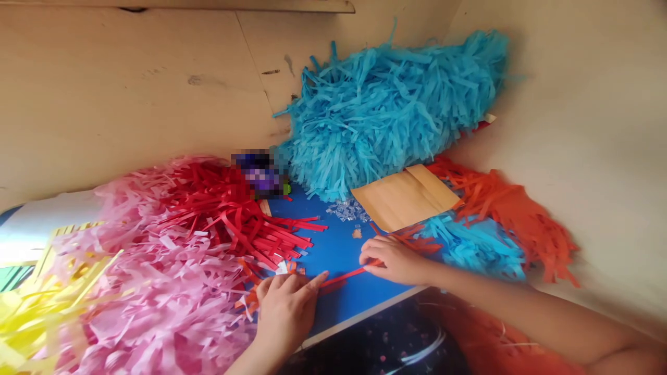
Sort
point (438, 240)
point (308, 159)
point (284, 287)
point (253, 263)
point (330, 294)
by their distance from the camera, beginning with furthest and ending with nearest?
point (308, 159)
point (438, 240)
point (253, 263)
point (330, 294)
point (284, 287)

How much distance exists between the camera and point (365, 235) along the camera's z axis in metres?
0.374

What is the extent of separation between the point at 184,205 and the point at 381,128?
1.639 feet

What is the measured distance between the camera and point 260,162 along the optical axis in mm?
501

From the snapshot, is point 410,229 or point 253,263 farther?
point 410,229

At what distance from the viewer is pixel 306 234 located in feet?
1.237

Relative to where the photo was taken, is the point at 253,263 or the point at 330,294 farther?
the point at 253,263

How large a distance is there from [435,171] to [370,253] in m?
0.358

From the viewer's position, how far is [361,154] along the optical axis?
0.395 meters

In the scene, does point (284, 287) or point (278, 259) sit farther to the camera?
point (278, 259)

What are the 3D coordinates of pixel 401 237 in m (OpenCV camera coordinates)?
(0.139, 0.146, 0.357)

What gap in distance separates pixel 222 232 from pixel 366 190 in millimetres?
363

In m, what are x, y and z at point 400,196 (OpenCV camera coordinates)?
(0.163, 0.031, 0.427)

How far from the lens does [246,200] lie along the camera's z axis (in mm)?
407

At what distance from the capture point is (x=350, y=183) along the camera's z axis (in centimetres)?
43.7

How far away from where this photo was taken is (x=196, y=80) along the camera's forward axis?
329mm

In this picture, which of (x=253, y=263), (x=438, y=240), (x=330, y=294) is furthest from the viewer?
(x=438, y=240)

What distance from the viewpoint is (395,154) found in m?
0.403

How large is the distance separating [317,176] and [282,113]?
0.247 metres

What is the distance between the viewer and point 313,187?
0.460 metres

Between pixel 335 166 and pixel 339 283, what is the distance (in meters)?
0.326

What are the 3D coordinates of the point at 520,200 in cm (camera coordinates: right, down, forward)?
(43.9, 4.1, 39.6)

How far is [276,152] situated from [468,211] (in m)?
0.591
